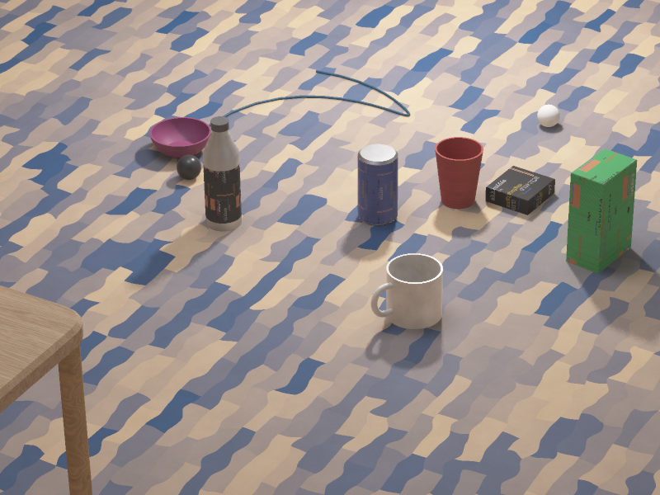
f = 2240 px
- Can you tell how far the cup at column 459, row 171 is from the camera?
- roughly 12.1 feet
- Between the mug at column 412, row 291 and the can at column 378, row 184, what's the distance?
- roughly 1.0 feet
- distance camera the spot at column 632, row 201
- roughly 11.7 feet
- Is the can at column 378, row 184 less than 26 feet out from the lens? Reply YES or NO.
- YES
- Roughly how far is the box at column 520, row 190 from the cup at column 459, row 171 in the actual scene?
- roughly 0.4 feet
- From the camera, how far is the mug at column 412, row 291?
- roughly 11.1 feet
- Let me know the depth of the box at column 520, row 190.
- roughly 12.2 feet
